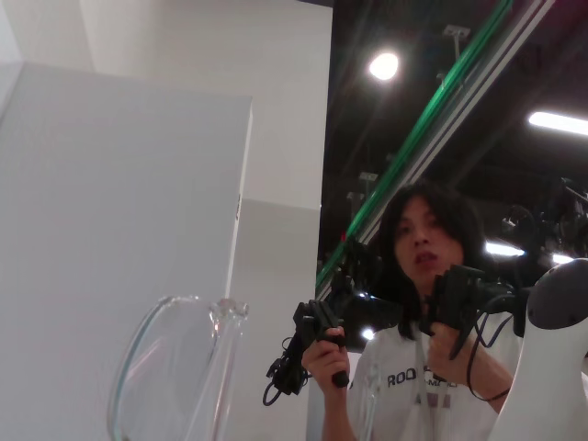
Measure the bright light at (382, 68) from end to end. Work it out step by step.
Real size: about 18.6 cm
Edge pixels: (375, 76), (395, 55)
Size in the image = sqrt((395 - 375)^2 + (76 - 55)^2) = 29 px
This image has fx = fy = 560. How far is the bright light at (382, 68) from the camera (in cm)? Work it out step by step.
Depth = focal length * real size / size in the image = 560 * 18.6 / 29 = 359.2 cm
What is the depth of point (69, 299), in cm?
77.9
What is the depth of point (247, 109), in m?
0.975
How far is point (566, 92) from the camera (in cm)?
371.7
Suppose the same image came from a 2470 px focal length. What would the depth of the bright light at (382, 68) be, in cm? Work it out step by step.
Depth = focal length * real size / size in the image = 2470 * 18.6 / 29 = 1584.2 cm
